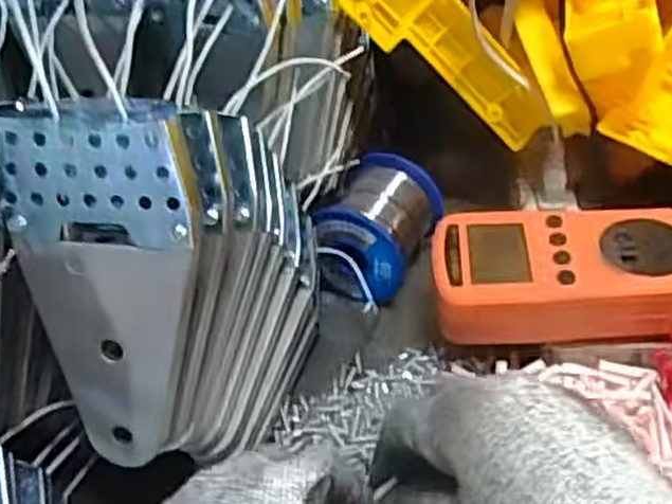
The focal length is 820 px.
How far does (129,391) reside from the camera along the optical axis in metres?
0.305

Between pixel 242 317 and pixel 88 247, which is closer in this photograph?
pixel 88 247

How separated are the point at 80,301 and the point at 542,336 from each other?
214mm

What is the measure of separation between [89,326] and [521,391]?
0.157 m

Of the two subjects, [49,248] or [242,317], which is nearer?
[49,248]

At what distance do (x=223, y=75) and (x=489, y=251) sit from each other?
153 millimetres

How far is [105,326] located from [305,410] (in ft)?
0.473

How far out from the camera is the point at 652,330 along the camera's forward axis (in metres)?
0.386

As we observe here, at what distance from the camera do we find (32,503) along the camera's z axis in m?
0.318

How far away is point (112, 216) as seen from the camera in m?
0.279

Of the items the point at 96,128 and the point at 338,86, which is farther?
the point at 338,86

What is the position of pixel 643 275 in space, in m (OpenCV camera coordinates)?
(0.142, 0.011, 0.380)

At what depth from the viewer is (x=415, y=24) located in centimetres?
44.9

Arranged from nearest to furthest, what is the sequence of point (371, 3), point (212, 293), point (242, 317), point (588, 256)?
point (212, 293)
point (242, 317)
point (588, 256)
point (371, 3)

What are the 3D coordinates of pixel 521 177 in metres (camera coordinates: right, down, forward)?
(0.112, -0.045, 0.496)

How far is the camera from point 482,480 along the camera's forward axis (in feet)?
0.883

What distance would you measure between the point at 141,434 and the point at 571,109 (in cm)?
27.1

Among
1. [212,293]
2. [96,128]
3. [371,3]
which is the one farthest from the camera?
[371,3]

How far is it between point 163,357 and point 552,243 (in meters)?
0.205

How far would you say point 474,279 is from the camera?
1.286 feet

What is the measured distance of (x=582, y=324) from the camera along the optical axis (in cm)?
38.8

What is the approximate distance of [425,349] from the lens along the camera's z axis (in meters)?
0.437

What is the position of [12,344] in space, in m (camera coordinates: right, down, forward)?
(-0.128, 0.037, 0.322)
